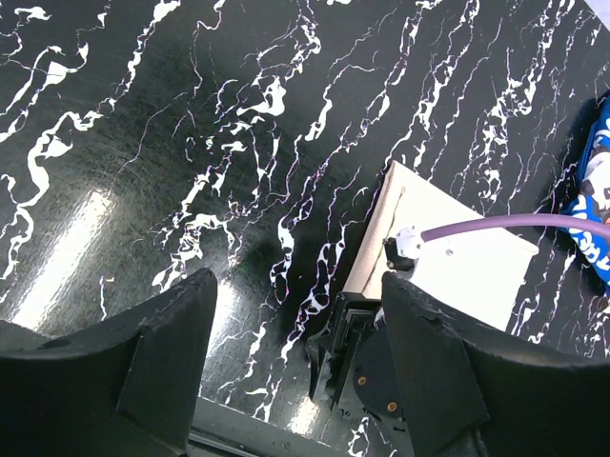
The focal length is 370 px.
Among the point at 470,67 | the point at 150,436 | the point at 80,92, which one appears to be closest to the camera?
the point at 150,436

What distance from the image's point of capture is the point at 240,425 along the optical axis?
14.59 inches

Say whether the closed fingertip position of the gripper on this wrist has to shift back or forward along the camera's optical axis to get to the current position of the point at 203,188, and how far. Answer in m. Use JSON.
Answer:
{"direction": "forward", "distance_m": 0.202}

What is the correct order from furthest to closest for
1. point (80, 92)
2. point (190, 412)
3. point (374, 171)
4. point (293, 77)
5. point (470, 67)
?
1. point (470, 67)
2. point (374, 171)
3. point (293, 77)
4. point (80, 92)
5. point (190, 412)

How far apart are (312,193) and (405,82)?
0.583 ft

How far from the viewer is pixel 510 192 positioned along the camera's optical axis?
1.620 feet

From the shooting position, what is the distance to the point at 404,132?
0.432 m

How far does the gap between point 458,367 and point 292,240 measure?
1.017ft

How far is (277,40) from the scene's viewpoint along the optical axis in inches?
14.76

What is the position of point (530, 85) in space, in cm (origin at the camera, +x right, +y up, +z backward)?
(30.7, 20.1, -50.4)

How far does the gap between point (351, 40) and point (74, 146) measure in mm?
296

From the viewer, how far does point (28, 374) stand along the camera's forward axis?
0.047m

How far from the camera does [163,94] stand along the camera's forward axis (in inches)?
13.27

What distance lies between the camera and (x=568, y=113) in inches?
20.96

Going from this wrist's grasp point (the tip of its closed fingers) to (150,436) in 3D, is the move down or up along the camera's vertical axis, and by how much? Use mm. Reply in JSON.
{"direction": "down", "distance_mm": 28}

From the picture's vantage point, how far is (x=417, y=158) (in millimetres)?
439

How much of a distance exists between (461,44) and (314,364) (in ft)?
1.378

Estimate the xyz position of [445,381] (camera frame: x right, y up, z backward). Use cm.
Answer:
(3.3, -3.5, -8.6)

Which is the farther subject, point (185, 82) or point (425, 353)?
point (185, 82)

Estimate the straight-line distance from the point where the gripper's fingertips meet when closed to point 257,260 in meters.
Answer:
0.228

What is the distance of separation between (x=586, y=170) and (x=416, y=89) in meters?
0.288

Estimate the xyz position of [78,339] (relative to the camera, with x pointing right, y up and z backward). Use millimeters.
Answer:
(-47, -22, -76)

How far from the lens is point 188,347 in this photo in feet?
0.363

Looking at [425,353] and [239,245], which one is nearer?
[425,353]

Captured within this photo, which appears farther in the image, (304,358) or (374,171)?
(374,171)

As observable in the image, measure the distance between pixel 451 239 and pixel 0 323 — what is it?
0.460 meters

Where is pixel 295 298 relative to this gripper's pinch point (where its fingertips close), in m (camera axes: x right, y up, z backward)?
(-0.009, -0.050, -0.238)
